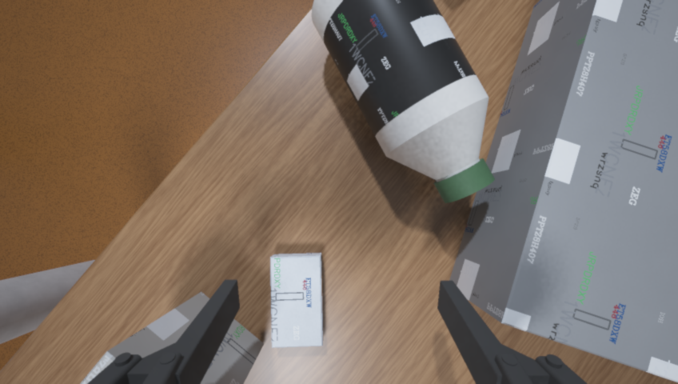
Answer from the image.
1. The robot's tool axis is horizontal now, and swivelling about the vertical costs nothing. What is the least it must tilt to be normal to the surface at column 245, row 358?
0°
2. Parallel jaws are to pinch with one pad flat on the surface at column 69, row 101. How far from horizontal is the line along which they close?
90°
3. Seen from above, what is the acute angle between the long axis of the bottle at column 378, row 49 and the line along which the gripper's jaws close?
61°
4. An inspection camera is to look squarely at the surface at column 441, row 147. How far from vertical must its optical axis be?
43°
